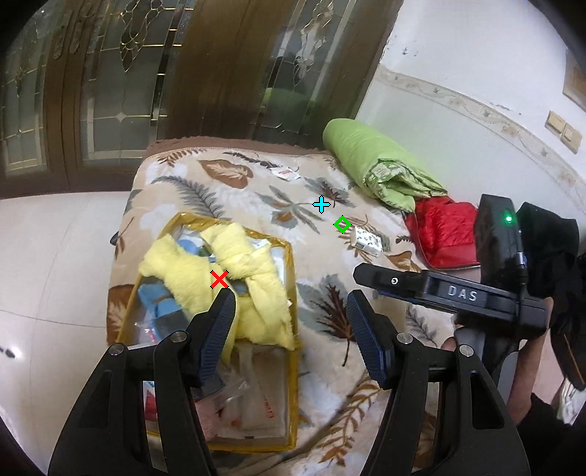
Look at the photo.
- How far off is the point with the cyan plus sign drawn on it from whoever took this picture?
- 570 millimetres
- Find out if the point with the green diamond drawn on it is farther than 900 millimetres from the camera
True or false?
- False
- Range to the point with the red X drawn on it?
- 207 millimetres
